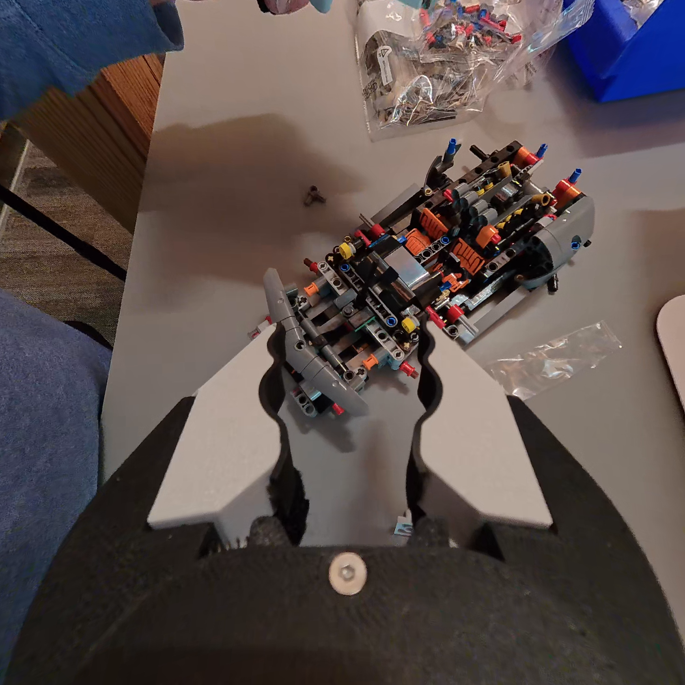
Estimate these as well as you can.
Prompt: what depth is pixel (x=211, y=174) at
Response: 11.3 inches

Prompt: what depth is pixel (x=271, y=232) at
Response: 10.4 inches

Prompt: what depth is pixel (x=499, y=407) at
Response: 3.4 inches

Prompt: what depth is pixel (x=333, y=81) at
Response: 12.3 inches

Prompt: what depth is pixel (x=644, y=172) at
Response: 10.0 inches

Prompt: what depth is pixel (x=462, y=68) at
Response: 11.3 inches

